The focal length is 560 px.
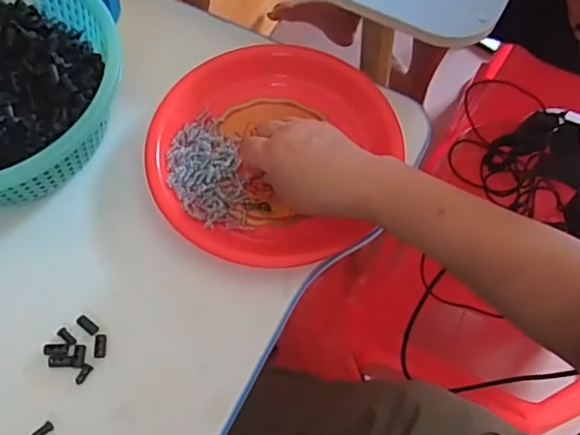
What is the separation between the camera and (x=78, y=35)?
1.784ft

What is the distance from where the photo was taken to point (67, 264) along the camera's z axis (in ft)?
1.59

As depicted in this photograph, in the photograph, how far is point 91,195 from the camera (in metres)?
0.51

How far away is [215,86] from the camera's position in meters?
0.55

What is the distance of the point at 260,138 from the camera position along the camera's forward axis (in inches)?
18.44

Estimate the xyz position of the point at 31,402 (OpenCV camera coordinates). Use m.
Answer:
(-0.202, 0.145, 0.438)

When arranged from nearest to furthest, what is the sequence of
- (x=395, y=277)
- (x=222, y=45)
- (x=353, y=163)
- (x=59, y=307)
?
(x=353, y=163) < (x=59, y=307) < (x=222, y=45) < (x=395, y=277)

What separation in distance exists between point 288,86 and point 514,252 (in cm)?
27.3

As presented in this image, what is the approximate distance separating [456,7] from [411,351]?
672 millimetres

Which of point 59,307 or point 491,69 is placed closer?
point 59,307

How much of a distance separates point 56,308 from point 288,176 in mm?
225

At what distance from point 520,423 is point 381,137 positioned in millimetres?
693

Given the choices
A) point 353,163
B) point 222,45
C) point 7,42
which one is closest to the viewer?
point 353,163

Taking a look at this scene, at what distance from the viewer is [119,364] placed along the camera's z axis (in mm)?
453

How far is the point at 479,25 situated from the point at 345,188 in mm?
231

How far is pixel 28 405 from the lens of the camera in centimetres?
43.7

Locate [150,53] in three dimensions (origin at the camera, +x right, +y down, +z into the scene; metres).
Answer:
(-0.162, -0.191, 0.647)

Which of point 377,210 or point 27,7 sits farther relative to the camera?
point 27,7

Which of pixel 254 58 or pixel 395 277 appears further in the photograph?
pixel 395 277

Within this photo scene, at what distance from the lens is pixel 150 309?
471mm

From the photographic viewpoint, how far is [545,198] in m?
0.72

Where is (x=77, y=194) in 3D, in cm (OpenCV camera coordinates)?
(-19.5, -2.1, 51.5)

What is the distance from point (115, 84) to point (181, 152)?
0.279ft
